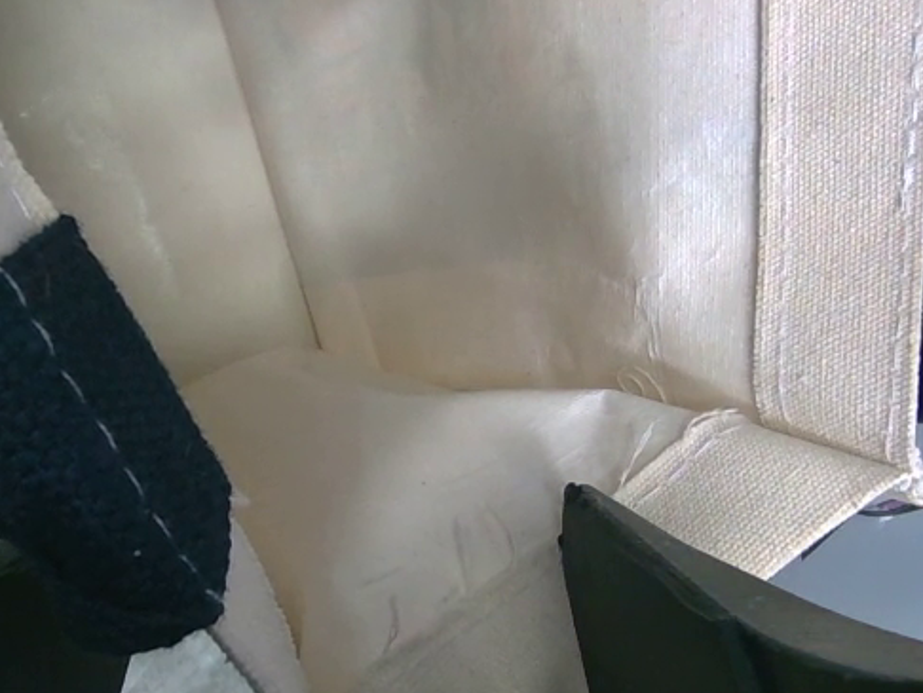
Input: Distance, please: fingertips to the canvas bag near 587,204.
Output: Approx. 0.093 metres.
